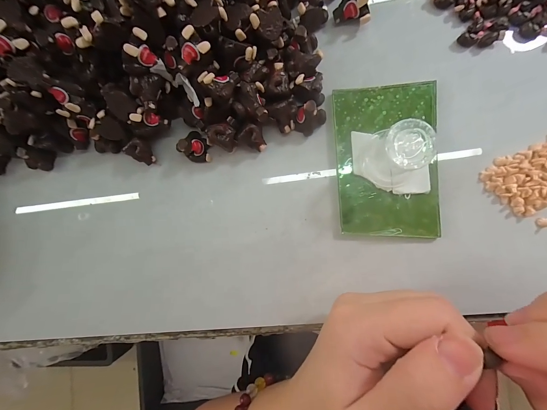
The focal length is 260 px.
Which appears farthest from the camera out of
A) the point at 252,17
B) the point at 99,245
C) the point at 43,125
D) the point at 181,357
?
the point at 181,357

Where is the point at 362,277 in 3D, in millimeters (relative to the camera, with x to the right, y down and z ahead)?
(62, 50, 179)

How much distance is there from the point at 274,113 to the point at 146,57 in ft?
0.28

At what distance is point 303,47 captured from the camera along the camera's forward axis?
17.8 cm

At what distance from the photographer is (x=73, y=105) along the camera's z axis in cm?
16.9

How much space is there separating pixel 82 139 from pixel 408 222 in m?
0.25

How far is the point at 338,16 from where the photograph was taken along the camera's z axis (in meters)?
0.18

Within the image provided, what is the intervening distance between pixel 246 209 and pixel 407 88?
0.461 ft

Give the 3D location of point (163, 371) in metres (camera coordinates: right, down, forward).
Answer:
(-0.408, 0.619, 0.962)

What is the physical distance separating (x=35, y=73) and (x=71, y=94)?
0.02m

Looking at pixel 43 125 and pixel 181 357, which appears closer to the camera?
pixel 43 125

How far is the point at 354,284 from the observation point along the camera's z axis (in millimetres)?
179

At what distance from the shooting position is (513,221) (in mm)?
170

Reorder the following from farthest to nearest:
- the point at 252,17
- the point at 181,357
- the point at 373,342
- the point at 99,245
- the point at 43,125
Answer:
the point at 181,357, the point at 99,245, the point at 43,125, the point at 252,17, the point at 373,342

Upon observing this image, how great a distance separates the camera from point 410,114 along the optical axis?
0.576 feet

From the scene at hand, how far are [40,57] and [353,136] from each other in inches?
8.16

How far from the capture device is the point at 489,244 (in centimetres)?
17.0

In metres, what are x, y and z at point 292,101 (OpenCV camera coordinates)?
(0.013, -0.071, 0.177)

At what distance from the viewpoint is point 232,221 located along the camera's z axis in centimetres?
19.3

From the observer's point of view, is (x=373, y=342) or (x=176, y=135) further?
(x=176, y=135)

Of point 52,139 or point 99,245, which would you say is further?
point 99,245

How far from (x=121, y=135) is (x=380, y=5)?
20.8cm

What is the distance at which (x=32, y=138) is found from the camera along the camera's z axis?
19.1cm
